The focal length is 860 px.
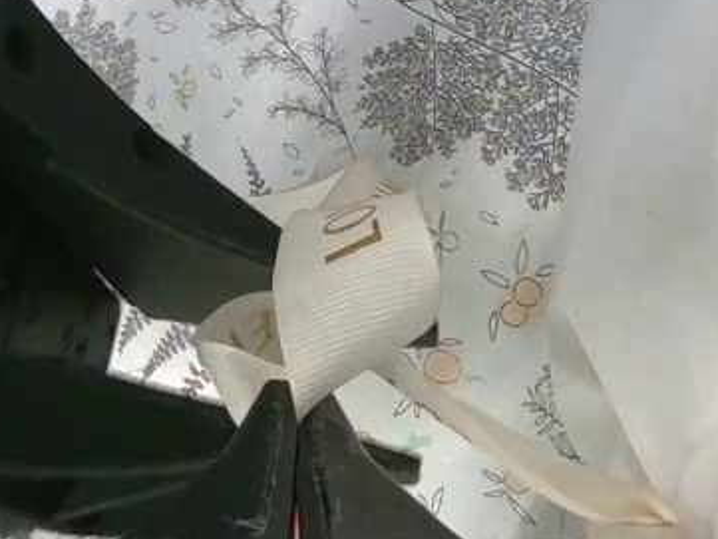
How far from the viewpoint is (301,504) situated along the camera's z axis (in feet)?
0.31

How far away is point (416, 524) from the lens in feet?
0.28

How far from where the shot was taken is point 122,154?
157 millimetres

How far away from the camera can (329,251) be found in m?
0.13

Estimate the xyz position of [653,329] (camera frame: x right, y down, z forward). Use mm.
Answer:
(66, 14, 199)

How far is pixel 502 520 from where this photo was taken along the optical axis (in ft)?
0.89

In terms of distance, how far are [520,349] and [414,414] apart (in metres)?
0.04

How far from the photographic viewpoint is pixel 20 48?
0.14 metres

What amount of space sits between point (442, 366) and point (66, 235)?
14.6 centimetres

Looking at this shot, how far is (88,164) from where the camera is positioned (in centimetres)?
15.0

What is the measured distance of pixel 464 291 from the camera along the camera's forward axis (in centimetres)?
28.5

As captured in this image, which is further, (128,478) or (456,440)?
(456,440)

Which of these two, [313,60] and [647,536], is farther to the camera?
[313,60]

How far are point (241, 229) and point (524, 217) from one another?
0.13m

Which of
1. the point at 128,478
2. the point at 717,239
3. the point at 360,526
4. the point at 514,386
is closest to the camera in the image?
the point at 360,526

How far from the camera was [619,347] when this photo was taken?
203 mm

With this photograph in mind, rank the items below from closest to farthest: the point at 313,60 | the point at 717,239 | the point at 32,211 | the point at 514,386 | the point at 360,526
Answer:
the point at 360,526 → the point at 32,211 → the point at 717,239 → the point at 514,386 → the point at 313,60

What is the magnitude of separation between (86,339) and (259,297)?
0.05 metres

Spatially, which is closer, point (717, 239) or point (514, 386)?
point (717, 239)

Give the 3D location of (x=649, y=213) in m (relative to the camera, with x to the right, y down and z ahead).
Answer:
(0.066, -0.013, 0.201)

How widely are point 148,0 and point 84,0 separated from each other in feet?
0.12

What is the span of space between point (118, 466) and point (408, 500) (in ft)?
0.23

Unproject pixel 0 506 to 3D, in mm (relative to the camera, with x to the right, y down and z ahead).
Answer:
(-62, 41, 143)
